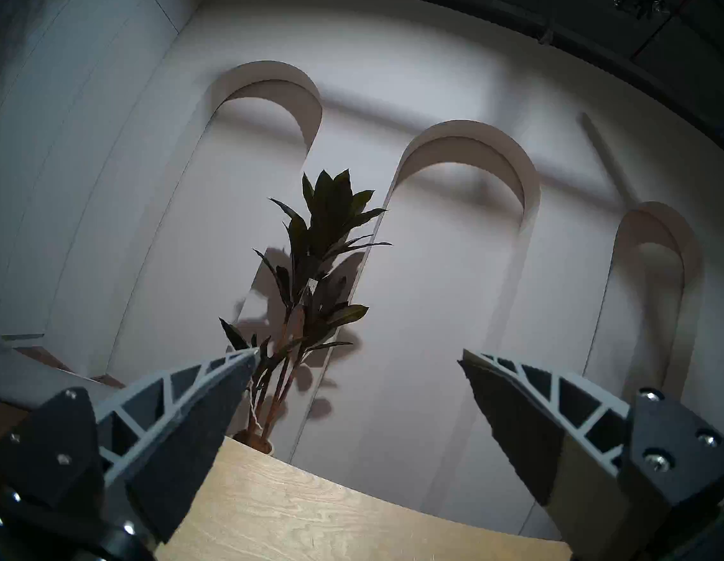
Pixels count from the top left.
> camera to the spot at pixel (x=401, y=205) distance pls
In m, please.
Approximately 1.81 meters.
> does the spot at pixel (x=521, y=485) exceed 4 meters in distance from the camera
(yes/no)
No.
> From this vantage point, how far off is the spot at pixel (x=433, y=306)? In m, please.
Approximately 1.74 meters.
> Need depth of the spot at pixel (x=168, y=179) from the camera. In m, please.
Approximately 1.76 meters.
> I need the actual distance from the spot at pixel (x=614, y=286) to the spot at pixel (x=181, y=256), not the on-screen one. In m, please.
Approximately 2.66 meters.
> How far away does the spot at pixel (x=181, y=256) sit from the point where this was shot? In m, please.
Approximately 1.81 meters.
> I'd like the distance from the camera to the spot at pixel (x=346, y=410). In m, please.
Approximately 1.71 meters.
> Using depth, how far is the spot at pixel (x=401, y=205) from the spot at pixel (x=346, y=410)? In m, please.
Approximately 1.21 meters.
